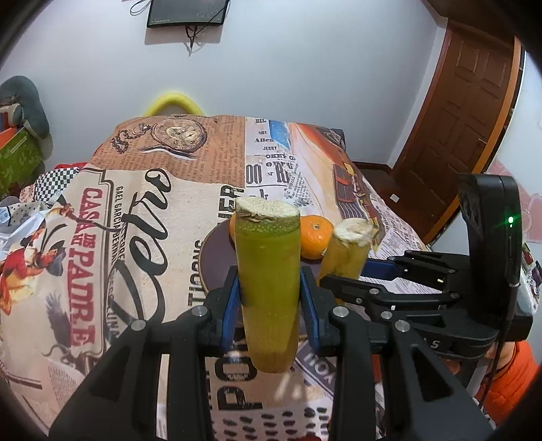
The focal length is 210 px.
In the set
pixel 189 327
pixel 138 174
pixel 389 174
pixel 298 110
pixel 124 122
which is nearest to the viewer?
pixel 189 327

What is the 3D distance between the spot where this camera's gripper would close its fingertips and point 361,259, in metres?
0.075

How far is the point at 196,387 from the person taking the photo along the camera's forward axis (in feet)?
0.135

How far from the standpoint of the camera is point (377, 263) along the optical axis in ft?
0.547

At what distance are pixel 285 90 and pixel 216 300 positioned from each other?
4.447 ft

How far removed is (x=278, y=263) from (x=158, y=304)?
0.173m

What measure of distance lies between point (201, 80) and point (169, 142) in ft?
2.793

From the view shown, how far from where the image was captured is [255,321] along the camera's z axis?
100mm

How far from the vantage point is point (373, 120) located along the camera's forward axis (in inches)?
60.02

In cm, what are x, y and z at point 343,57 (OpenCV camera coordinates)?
(49.0, -109.4, 103.8)

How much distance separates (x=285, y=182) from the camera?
38.8 centimetres

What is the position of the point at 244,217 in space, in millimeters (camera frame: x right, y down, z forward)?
(-11, -1, 88)

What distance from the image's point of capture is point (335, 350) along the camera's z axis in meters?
0.063

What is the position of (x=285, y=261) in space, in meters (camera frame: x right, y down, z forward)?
(0.006, 0.019, 0.092)

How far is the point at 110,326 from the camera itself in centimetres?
14.4

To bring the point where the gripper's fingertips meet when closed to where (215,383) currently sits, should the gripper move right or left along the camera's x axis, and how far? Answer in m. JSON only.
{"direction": "left", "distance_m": 0.052}

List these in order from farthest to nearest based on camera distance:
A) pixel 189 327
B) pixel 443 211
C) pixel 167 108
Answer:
1. pixel 443 211
2. pixel 167 108
3. pixel 189 327

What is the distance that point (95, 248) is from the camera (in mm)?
196

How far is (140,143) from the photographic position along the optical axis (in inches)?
13.14

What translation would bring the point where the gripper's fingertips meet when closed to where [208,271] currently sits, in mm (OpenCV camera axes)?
(-68, 23, 84)

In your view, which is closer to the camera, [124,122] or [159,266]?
[159,266]

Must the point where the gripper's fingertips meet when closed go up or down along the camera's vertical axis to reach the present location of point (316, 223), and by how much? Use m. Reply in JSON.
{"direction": "up", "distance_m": 0.028}

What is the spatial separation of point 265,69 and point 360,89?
76.9cm

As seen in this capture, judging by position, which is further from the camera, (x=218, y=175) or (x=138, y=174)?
(x=218, y=175)

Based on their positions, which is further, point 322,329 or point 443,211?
point 443,211

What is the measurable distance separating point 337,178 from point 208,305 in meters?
0.403

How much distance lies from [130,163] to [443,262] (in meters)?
0.467
